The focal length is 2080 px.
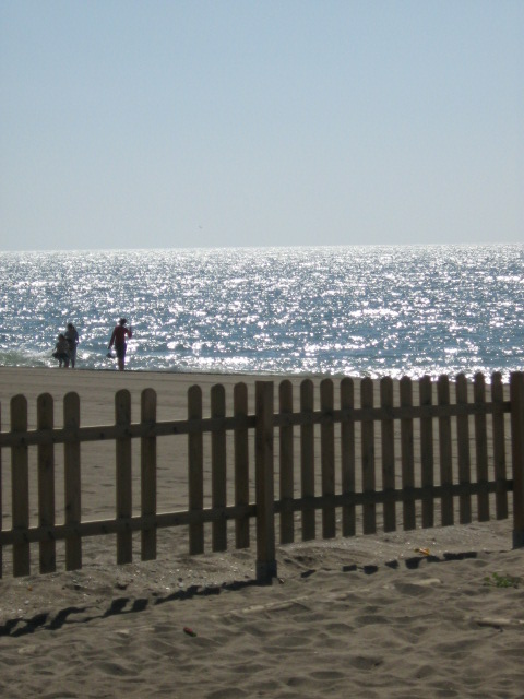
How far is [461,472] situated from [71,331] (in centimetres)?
4768

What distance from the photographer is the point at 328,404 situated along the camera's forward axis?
15094 mm

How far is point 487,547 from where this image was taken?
16141 millimetres

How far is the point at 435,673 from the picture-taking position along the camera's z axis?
10187 millimetres

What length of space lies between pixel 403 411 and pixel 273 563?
198cm

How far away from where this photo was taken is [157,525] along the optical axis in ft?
45.7

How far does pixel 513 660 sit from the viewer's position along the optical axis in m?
10.5

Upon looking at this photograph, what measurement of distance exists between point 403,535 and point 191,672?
21.0 ft

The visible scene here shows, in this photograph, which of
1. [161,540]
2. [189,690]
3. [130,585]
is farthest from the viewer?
[161,540]

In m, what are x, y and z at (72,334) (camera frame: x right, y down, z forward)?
(-5.81, -0.45, 63.81)

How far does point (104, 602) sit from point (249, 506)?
1767 millimetres

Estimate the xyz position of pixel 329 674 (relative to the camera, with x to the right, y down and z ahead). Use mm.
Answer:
(330, 1598, 10234)

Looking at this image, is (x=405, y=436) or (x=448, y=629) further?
(x=405, y=436)

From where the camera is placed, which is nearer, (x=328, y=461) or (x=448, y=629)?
(x=448, y=629)

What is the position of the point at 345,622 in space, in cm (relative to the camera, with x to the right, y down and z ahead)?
(48, 155, 1187)

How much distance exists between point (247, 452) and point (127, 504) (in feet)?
3.77

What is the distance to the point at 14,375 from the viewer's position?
5137cm

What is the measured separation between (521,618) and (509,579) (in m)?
1.69

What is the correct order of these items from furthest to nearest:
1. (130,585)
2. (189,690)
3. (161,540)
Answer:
(161,540)
(130,585)
(189,690)

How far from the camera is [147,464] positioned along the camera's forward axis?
13766mm

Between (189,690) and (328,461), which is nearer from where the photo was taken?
(189,690)

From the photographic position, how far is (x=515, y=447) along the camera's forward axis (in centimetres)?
1628

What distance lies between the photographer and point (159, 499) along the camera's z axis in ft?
62.7
